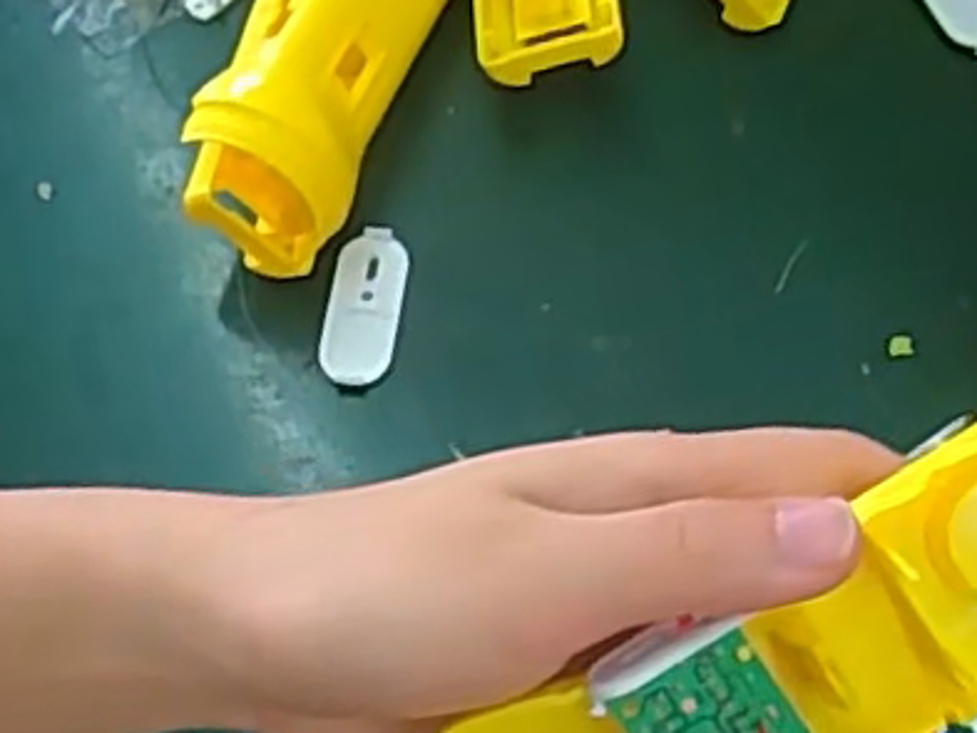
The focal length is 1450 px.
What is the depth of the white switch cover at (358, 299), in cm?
40.9
